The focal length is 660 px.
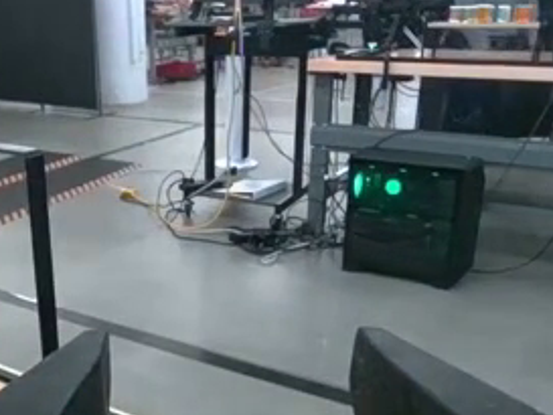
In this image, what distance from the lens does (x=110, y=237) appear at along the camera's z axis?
10.128 ft

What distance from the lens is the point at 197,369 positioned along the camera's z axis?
2.00 meters

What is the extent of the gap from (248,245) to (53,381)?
2.95 metres

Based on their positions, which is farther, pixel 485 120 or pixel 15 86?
pixel 15 86

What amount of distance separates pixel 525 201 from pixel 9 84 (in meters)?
4.14

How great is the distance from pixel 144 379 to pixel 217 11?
1768 mm

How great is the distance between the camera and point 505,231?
10.775ft

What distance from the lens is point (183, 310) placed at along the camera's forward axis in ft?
7.82

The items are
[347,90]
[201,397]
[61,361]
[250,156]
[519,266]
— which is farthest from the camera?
[250,156]

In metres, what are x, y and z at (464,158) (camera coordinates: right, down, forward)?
(0.709, -0.183, 2.716)

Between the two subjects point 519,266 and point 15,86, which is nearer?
point 519,266

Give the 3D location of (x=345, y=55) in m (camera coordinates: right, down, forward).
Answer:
(0.260, -0.608, 2.777)

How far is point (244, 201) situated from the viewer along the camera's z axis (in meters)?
3.52

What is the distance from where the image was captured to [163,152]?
4549mm

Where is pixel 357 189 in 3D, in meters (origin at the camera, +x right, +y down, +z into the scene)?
(0.324, -0.073, 2.879)

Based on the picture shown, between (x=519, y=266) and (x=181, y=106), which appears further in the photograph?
(x=181, y=106)

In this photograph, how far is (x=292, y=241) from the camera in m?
3.10

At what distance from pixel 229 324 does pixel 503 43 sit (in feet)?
4.83

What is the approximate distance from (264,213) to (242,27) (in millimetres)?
972

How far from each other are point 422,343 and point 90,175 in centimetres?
252.4

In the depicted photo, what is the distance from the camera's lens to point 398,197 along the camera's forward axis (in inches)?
110.14

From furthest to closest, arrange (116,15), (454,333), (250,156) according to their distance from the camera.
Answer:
(116,15)
(250,156)
(454,333)

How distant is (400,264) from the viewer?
2.83 m
